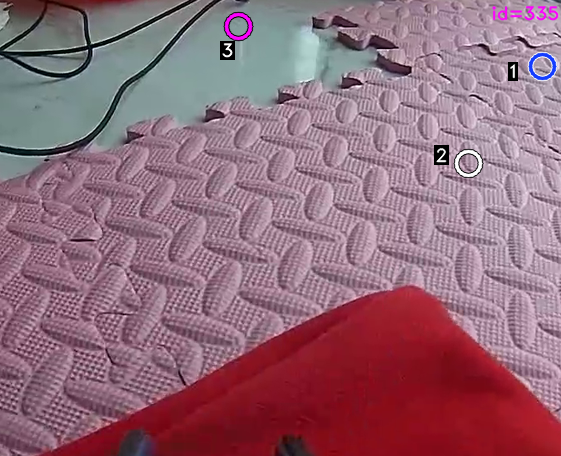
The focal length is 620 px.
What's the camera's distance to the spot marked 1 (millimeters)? Approx. 491 mm
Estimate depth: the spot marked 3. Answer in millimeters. Approx. 547 mm
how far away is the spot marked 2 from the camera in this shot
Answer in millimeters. Approx. 368 mm
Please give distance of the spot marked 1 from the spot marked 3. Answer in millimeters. Approx. 273 mm
